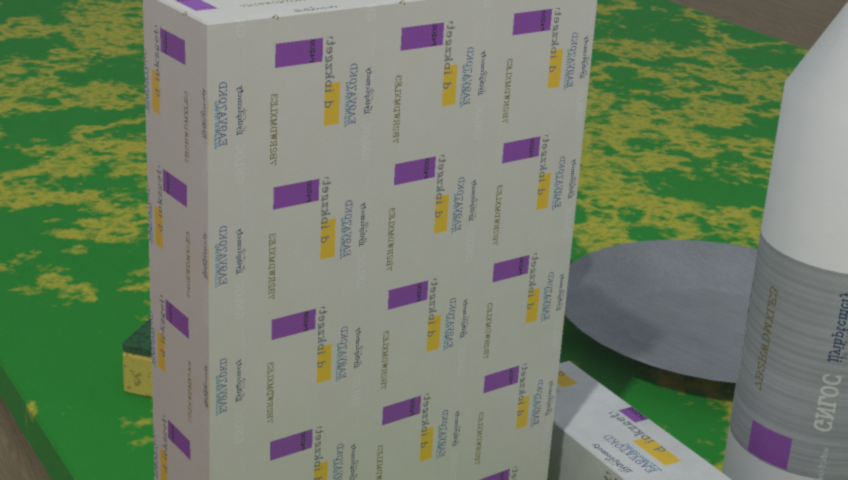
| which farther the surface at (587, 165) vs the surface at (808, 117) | the surface at (587, 165) |
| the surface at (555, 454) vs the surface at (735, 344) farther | the surface at (735, 344) |
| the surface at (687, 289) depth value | 101.1 cm |
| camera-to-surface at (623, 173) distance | 124.2 cm |
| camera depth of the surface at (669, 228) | 112.8 cm |
